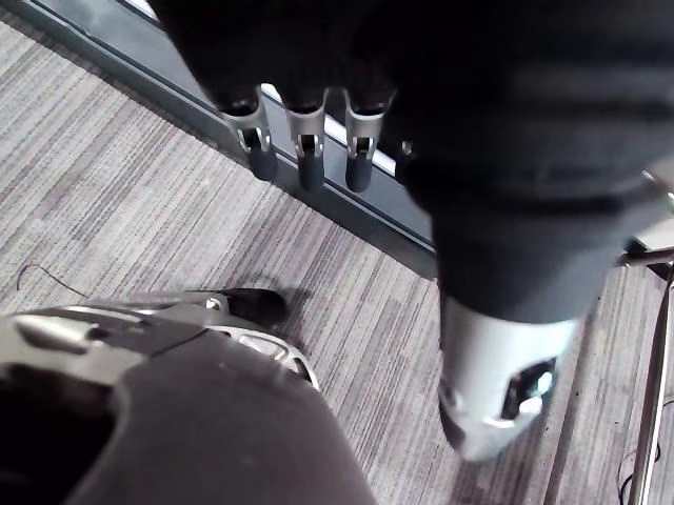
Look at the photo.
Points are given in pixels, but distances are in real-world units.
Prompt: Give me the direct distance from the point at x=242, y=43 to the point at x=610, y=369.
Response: 1.007m

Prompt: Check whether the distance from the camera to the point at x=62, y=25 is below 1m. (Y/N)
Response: Y

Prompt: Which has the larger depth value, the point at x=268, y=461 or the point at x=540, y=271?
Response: the point at x=268, y=461

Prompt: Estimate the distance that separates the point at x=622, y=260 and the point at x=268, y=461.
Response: 1.042m

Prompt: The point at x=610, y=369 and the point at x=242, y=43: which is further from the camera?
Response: the point at x=610, y=369

